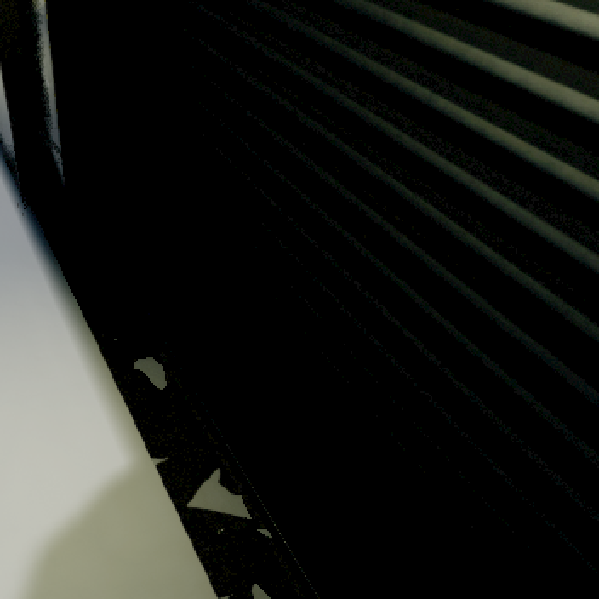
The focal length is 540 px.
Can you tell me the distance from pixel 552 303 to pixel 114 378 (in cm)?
325

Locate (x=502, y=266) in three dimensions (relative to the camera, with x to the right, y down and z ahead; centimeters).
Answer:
(53, -8, 154)

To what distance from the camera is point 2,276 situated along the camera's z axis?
436 cm

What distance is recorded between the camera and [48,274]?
14.7 ft

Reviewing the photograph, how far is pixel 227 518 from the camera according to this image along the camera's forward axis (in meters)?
3.22

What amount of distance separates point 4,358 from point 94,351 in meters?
0.63

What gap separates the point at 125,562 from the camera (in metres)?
2.74

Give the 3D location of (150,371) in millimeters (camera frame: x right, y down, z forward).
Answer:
(-1159, 573, 4043)

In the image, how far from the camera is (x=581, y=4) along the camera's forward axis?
1.28 m

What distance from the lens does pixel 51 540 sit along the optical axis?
2.74m

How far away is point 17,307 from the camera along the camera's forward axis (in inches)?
161

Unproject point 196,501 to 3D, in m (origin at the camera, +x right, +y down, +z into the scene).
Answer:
(-0.66, 1.28, 3.26)

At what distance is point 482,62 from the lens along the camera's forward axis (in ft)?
4.88

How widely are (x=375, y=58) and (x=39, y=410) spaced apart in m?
2.92

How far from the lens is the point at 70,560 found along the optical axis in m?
2.67

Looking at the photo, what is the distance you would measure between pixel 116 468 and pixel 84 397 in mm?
638
